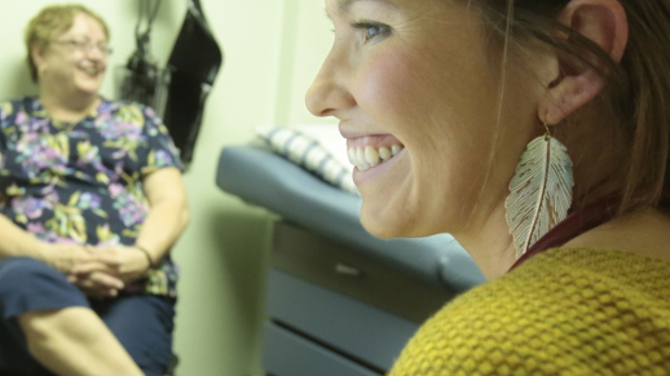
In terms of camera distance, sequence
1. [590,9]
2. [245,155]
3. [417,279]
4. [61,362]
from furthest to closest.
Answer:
[245,155] → [417,279] → [61,362] → [590,9]

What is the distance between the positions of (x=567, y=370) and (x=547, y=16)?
0.32 m

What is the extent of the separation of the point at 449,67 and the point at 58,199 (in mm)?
1553

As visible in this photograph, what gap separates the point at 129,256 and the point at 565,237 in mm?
1482

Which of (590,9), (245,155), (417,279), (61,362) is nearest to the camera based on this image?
(590,9)

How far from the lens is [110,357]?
5.54 feet

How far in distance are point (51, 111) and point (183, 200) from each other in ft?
1.46

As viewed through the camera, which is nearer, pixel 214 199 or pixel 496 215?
pixel 496 215

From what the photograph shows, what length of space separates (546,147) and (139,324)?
144 cm

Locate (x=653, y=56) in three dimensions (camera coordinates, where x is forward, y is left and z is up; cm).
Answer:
(66, -25, 10)

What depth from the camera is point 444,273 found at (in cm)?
181

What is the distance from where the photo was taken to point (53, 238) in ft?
6.32

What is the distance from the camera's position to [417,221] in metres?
0.75

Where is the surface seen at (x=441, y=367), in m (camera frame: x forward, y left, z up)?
(0.44, -0.06, -0.10)

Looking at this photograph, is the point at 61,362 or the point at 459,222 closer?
the point at 459,222

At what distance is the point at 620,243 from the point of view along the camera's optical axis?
23.0 inches

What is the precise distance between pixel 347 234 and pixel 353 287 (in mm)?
178

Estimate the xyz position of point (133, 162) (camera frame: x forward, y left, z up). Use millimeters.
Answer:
(2123, 561, 72)

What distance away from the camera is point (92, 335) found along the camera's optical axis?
1.68 metres

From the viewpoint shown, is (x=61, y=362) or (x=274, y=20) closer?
(x=61, y=362)

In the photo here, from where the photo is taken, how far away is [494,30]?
2.15 feet

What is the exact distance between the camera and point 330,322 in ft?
7.20

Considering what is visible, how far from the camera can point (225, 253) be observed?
2.70 meters
